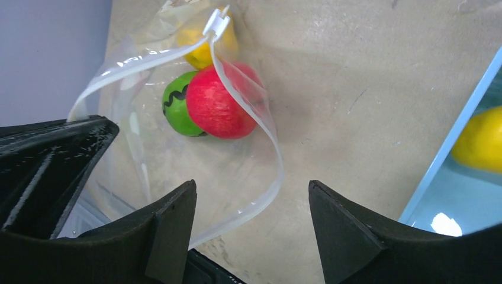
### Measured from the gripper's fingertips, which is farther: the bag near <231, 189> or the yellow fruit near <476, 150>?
The bag.

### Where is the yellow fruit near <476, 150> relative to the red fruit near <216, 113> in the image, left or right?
Right.

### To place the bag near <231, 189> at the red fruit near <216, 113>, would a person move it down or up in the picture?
Up.

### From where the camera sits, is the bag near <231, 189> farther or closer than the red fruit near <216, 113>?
Farther.

